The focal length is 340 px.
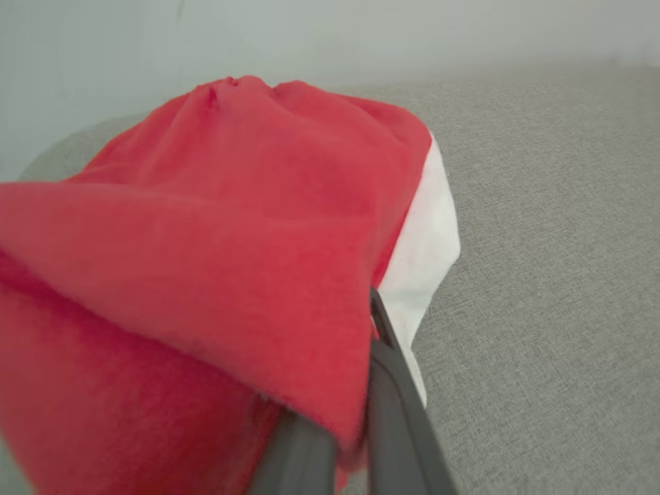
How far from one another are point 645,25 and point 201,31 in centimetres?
66.9

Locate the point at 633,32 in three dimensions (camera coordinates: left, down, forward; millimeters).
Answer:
(-491, -351, 484)

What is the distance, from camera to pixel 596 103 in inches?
10.86

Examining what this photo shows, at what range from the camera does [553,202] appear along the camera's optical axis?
21.4 cm

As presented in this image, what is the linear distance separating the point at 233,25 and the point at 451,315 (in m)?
0.34

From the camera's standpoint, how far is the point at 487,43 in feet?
1.46

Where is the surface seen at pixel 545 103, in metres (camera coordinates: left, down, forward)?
(-0.183, -0.123, 0.269)

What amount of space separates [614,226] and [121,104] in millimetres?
450

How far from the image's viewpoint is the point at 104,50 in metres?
0.31

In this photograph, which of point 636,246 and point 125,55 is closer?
point 636,246

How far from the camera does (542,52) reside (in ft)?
1.56

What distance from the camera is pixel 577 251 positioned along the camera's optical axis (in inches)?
7.71

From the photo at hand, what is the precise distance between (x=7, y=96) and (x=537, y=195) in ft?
1.47

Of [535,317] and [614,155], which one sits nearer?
[535,317]

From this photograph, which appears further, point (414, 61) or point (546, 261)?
point (414, 61)

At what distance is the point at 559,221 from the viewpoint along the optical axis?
0.678 ft

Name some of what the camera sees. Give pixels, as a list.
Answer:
- grey seat (608, 275)
- bunched red garment (194, 240)

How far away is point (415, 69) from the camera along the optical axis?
1.461ft
